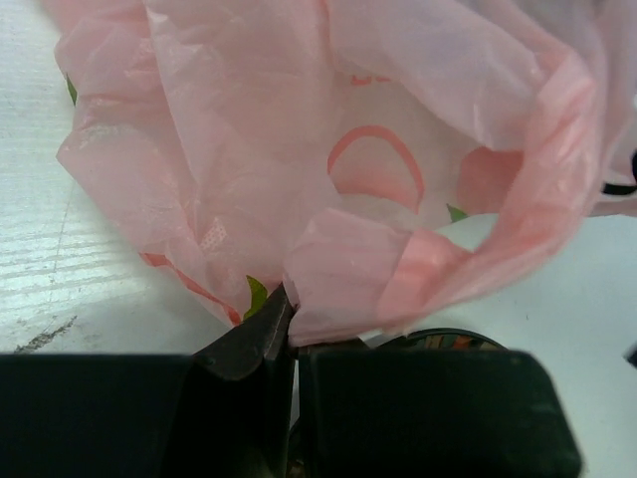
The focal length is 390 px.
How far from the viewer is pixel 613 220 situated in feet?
1.225

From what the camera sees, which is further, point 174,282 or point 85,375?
point 174,282

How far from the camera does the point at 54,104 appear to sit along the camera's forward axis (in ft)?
0.551

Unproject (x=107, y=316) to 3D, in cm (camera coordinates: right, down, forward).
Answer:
(-8.8, 3.0, 16.4)

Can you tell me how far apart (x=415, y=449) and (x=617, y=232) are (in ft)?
1.467

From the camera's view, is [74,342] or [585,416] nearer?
[74,342]

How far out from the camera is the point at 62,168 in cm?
16.5

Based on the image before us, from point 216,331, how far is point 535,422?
6.59 inches

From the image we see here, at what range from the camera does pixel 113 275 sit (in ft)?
0.550

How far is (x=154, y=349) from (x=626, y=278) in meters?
0.417

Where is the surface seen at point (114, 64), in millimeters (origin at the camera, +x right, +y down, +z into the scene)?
(-76, -69, 146)

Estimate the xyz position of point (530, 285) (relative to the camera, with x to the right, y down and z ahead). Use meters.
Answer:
(0.166, 0.031, 0.296)

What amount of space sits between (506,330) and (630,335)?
0.174 m

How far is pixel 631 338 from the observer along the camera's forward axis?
1.156 feet

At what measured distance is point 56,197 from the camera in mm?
162

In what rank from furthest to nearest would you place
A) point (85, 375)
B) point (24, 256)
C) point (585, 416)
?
1. point (585, 416)
2. point (24, 256)
3. point (85, 375)

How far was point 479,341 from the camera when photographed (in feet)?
0.820

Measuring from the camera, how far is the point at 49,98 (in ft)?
0.549

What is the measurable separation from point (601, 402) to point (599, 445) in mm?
33

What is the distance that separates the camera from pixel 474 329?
259mm

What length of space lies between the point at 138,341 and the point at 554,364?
11.54 inches

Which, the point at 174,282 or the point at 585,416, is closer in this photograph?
the point at 174,282

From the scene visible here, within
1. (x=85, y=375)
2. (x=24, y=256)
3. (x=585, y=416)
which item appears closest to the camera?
(x=85, y=375)
